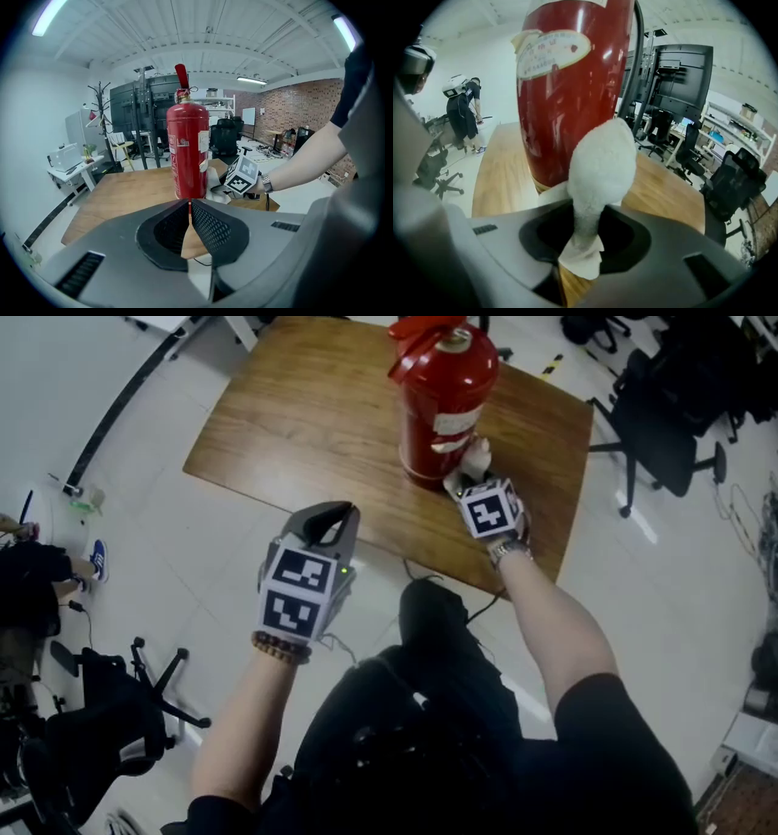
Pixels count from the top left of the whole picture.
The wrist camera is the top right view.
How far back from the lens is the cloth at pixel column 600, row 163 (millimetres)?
approximately 73 millimetres

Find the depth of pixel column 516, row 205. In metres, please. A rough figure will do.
approximately 0.15 metres

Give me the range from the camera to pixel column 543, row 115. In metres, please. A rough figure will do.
approximately 0.07 metres

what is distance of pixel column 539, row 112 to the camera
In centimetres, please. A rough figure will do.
approximately 7 centimetres

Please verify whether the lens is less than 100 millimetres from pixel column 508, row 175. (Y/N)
N

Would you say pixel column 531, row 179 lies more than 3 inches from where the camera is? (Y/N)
Y

